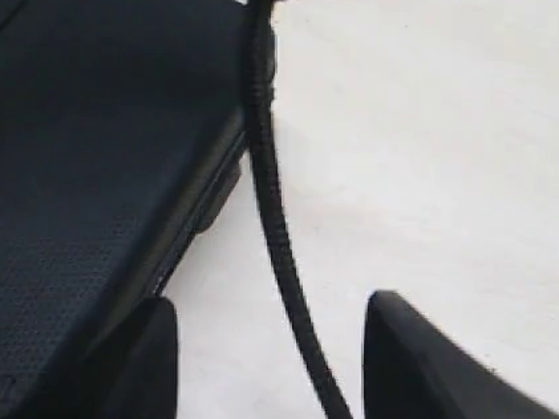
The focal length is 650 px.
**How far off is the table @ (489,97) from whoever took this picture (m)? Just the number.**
0.287

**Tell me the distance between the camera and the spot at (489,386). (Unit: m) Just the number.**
0.085

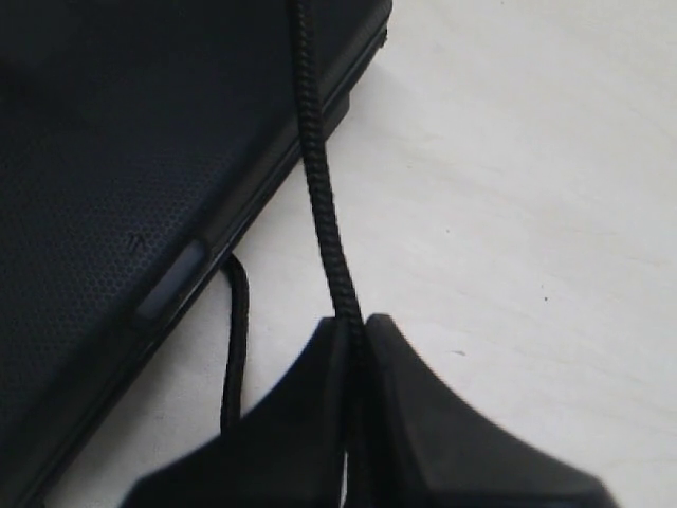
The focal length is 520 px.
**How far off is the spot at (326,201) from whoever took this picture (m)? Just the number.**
0.125

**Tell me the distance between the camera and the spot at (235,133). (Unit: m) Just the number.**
0.151

